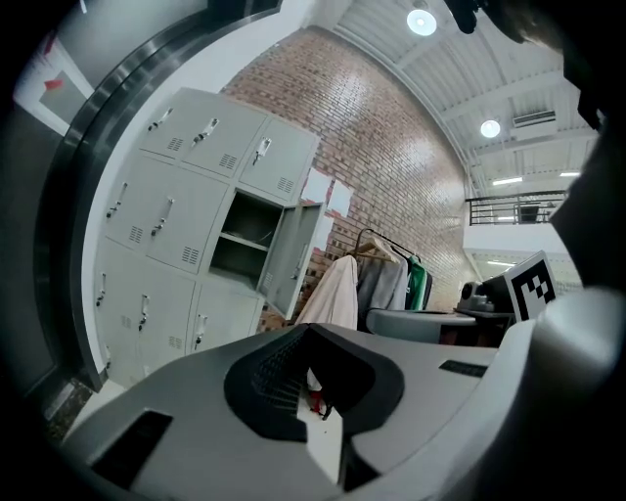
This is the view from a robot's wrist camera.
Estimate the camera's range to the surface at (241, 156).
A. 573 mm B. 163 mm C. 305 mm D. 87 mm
A
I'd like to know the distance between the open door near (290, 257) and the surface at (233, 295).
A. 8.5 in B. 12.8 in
B
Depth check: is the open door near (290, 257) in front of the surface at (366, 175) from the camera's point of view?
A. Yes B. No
A
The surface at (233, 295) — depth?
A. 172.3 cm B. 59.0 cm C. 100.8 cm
B
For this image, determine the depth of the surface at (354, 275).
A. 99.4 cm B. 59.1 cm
A
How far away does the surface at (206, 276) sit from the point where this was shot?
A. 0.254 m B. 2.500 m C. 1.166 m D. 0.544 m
D
